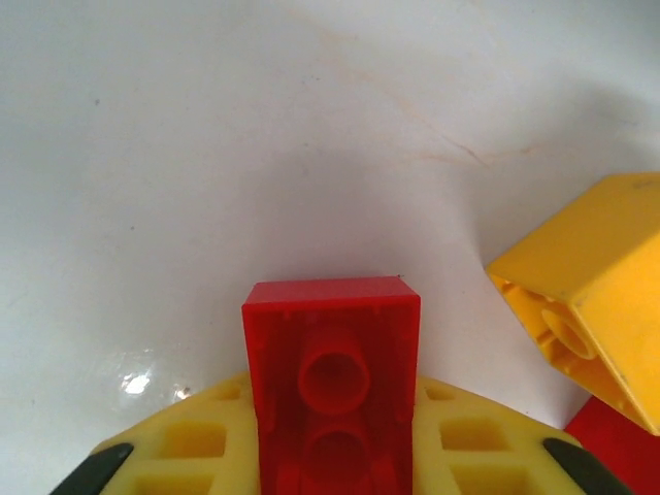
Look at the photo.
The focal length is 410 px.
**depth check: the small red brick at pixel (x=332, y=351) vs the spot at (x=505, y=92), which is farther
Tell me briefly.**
My answer is the spot at (x=505, y=92).

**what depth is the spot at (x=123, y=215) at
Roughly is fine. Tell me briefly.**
The spot at (x=123, y=215) sits about 4 inches away.

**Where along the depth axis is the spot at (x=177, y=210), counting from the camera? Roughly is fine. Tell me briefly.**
Looks like 4 inches.

